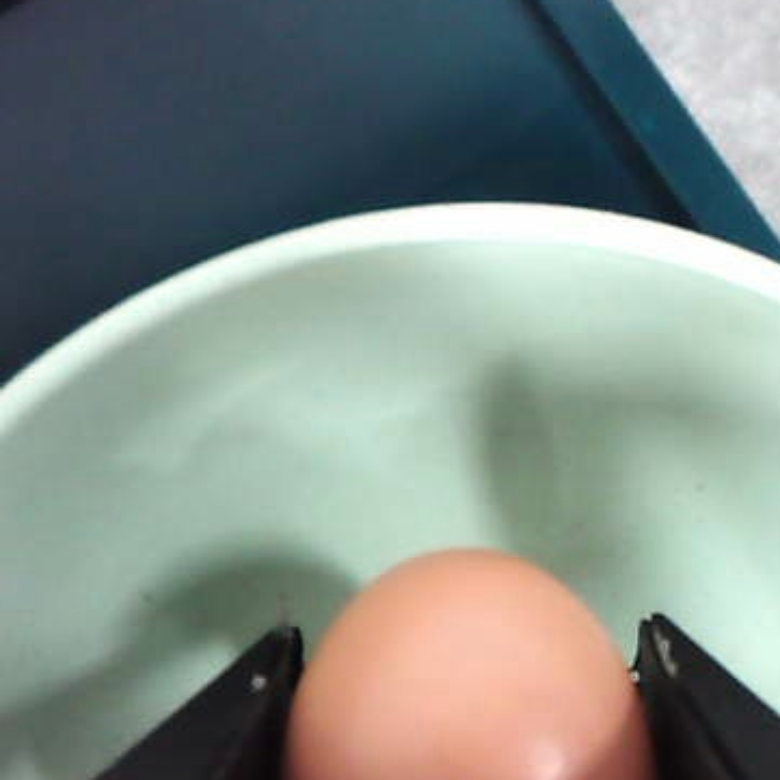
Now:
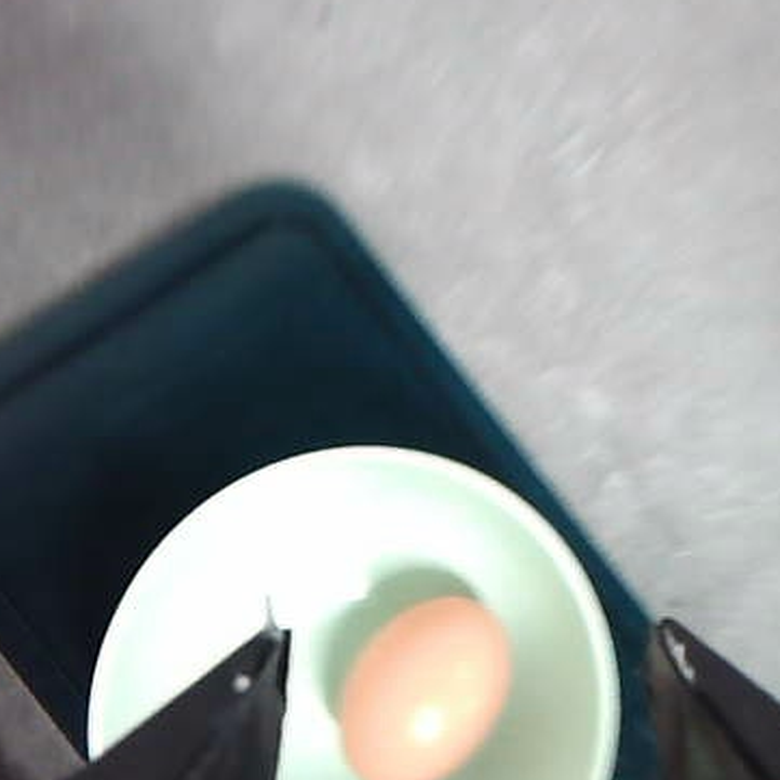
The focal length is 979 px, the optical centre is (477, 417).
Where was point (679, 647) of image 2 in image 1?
on the gripper
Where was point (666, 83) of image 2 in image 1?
out of view
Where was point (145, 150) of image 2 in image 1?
out of view
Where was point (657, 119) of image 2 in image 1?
out of view
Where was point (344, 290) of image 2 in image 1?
out of view
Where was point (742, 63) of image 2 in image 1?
out of view
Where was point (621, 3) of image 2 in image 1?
out of view
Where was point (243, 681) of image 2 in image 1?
on the gripper
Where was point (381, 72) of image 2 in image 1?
out of view
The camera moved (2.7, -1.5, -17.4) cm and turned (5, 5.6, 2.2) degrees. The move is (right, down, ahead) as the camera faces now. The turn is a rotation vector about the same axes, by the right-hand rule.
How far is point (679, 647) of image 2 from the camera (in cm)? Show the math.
In image 1: it moves with the camera, so can't triangulate
Estimated depth ≈ 11.8 cm
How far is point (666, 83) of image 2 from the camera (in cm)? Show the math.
In image 1: out of view, so can't triangulate
Estimated depth ≈ 37.5 cm
